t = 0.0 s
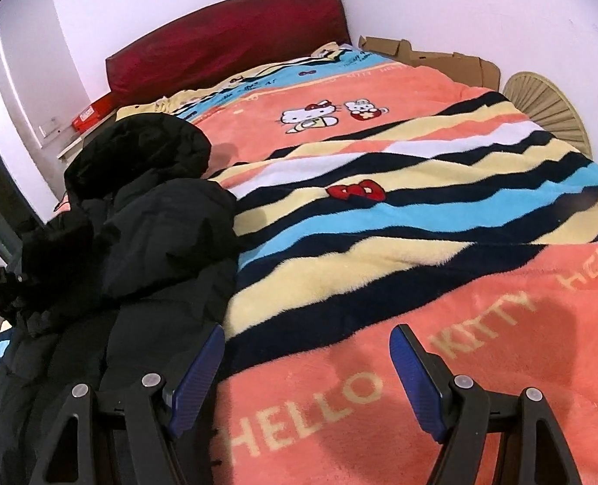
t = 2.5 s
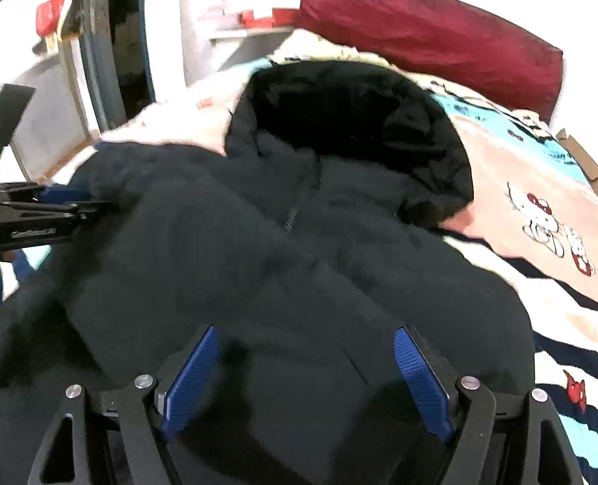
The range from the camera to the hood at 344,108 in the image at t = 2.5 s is 12.2in.
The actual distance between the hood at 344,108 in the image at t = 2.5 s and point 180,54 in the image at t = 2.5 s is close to 44.6in.
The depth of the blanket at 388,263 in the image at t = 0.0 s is 8.0in.
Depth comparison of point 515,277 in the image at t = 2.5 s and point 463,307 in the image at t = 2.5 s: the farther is point 515,277 in the image at t = 2.5 s.
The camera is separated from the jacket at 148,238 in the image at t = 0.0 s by 9.6in.
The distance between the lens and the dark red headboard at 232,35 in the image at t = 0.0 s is 44.7in.
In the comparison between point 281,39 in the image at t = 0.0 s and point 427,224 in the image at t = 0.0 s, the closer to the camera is point 427,224 in the image at t = 0.0 s.
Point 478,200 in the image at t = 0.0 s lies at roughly 10.3in from the camera.
